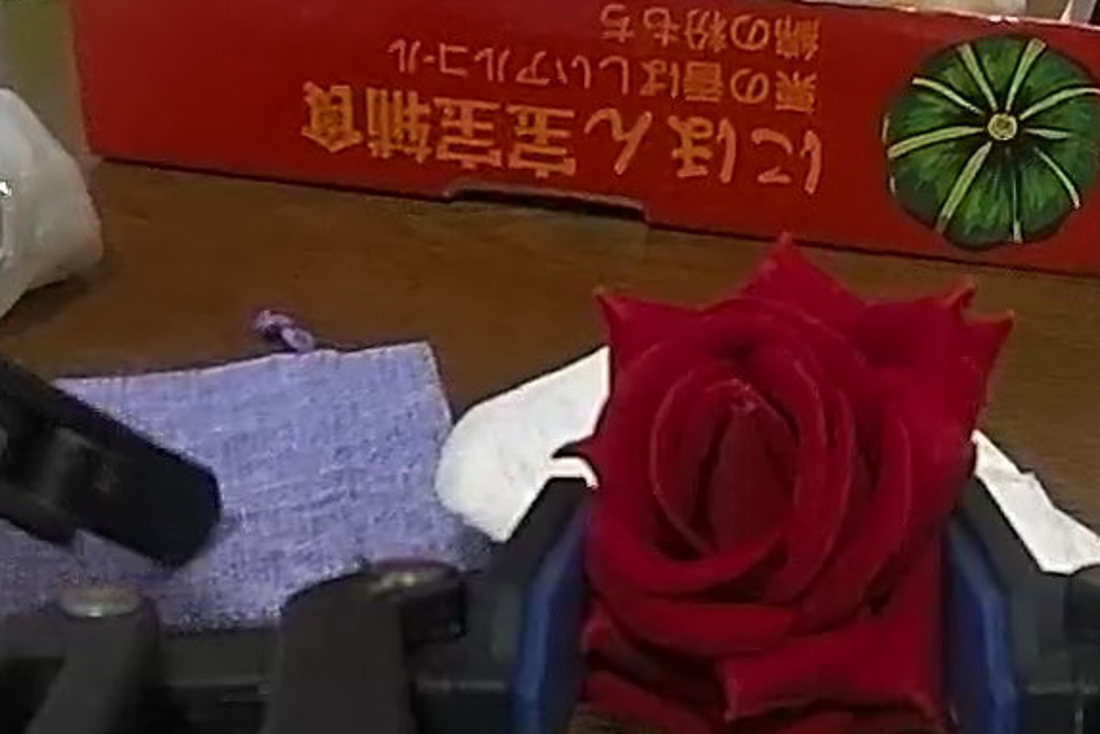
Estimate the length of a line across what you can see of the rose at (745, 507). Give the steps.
True size: about 3.3 cm
Edge pixels: (594, 484), (944, 539)
Apparent size = sqrt((944 - 594)^2 + (539 - 484)^2) = 354 px
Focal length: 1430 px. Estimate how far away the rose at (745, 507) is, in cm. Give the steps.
Depth = focal length * true size / apparent size = 1430 * 3.3 / 354 = 13.3 cm
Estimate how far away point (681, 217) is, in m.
0.399
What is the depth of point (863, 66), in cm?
37.1
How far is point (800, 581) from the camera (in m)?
0.123
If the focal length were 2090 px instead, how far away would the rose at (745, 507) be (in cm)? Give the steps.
Depth = focal length * true size / apparent size = 2090 * 3.3 / 354 = 19.5 cm
